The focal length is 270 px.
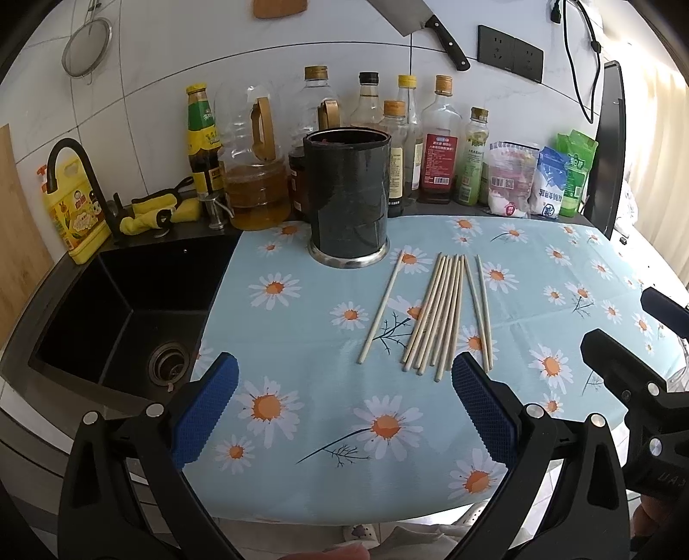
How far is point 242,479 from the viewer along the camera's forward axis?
0.16 metres

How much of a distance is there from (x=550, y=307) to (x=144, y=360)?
2.473ft

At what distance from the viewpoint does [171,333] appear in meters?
0.50

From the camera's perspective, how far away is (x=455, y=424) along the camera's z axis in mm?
194

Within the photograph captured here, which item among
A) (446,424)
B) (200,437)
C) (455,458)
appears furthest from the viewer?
(446,424)

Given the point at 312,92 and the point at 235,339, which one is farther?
the point at 312,92

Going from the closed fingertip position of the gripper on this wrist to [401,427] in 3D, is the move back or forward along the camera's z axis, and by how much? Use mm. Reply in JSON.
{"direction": "forward", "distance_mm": 67}

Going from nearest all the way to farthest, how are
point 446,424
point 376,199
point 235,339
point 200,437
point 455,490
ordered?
1. point 200,437
2. point 455,490
3. point 446,424
4. point 235,339
5. point 376,199

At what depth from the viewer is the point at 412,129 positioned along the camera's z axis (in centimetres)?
38.2

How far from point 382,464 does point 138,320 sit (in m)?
0.64

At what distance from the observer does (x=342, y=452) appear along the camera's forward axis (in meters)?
0.18

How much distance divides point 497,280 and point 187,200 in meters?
0.61

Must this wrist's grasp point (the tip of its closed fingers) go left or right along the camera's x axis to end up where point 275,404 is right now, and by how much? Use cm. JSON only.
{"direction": "left", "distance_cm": 6.1}

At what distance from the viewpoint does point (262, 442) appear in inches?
7.37

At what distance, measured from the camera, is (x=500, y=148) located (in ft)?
1.31

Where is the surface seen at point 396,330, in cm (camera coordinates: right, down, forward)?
(5.6, 5.3, 27.5)

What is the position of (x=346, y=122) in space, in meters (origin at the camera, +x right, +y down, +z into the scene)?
(0.005, -0.294, 0.431)

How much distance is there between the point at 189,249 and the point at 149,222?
125 millimetres

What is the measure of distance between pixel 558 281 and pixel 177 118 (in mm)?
761

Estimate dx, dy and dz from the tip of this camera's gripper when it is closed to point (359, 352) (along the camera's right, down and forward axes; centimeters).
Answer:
(1.6, 3.6, 12.6)

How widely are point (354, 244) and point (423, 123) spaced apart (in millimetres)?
273

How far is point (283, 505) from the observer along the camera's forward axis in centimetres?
14.7

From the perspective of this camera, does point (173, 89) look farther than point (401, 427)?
Yes

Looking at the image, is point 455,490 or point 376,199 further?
point 376,199

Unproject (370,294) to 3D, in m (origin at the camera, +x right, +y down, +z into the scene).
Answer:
(0.032, 0.017, 0.316)

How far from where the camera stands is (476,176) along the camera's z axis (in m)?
0.45

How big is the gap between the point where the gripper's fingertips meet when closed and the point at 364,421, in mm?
114
